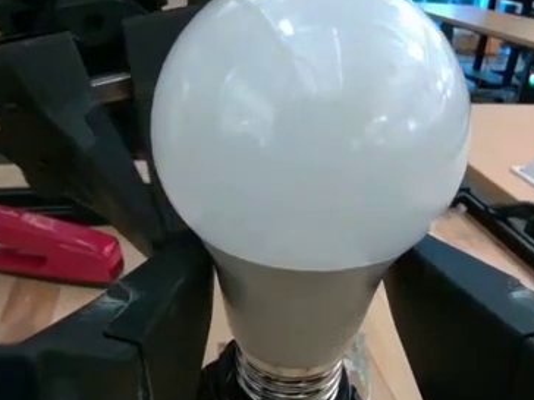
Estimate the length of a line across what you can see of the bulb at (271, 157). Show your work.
Real size ≈ 4.9 cm
Edge pixels: (158, 81), (408, 248)
Apparent size = √((408 - 158)² + (248 - 81)²) = 301 px
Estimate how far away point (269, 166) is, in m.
0.069
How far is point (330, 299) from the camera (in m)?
0.081
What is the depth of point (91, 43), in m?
0.170
